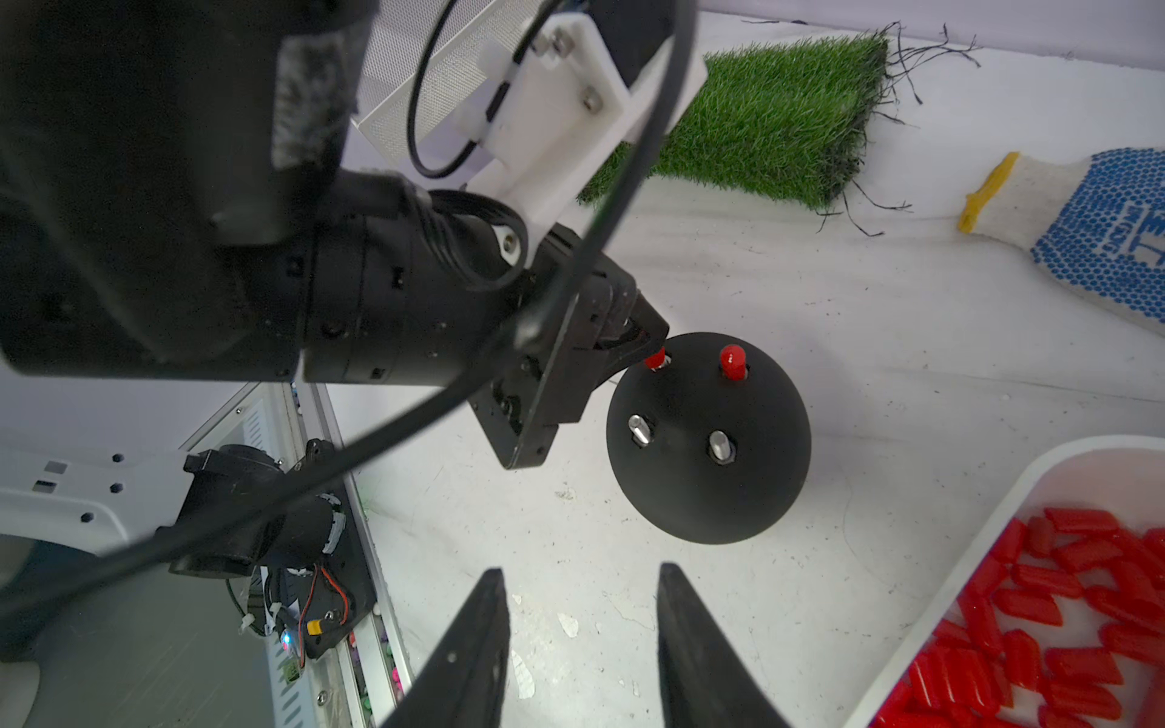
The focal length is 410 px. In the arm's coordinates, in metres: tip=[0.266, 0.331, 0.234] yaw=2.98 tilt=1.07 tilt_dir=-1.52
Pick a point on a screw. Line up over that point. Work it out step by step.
Screw: at (641, 431)
Where the gripper would land: (698, 620)
Error right in the picture ~ -0.002 m
Error up in the picture ~ 0.076 m
Picture right, in the arm's axes = (cos(yaw), sin(yaw)) = (cos(2.98), sin(2.98)) = (-0.987, 0.161)
Picture up, in the arm's axes = (-sin(yaw), cos(yaw)) = (-0.161, -0.987)
Move = error right * picture right + error up * picture up = -0.002 * (-0.987, 0.161) + 0.076 * (-0.161, -0.987) = (-0.010, -0.075) m
New position = tip + move = (0.266, 0.331) + (-0.010, -0.075) = (0.256, 0.256) m
Distance to move = sqrt((-0.010)**2 + (-0.075)**2) = 0.076 m
Lined up already (within 0.02 m)? 0.076 >= 0.02, so no
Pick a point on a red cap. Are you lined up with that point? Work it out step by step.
Red cap: at (734, 367)
Where the gripper would land: (698, 620)
Error right in the picture ~ 0.048 m
Error up in the picture ~ 0.096 m
Picture right, in the arm's axes = (cos(yaw), sin(yaw)) = (cos(2.98), sin(2.98)) = (-0.987, 0.161)
Picture up, in the arm's axes = (-sin(yaw), cos(yaw)) = (-0.161, -0.987)
Move = error right * picture right + error up * picture up = 0.048 * (-0.987, 0.161) + 0.096 * (-0.161, -0.987) = (-0.063, -0.087) m
New position = tip + move = (0.266, 0.331) + (-0.063, -0.087) = (0.203, 0.244) m
Distance to move = sqrt((-0.063)**2 + (-0.087)**2) = 0.107 m
Lined up (within 0.02 m)? 0.107 >= 0.02, so no
